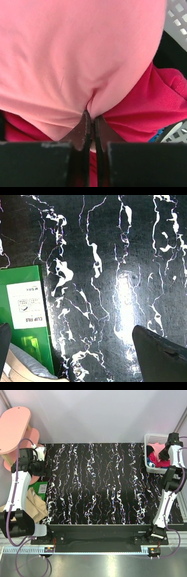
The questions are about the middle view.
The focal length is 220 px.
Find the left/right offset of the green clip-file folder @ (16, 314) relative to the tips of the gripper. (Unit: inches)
left: 3.5 in
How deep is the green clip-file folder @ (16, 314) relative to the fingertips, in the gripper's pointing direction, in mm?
117 mm
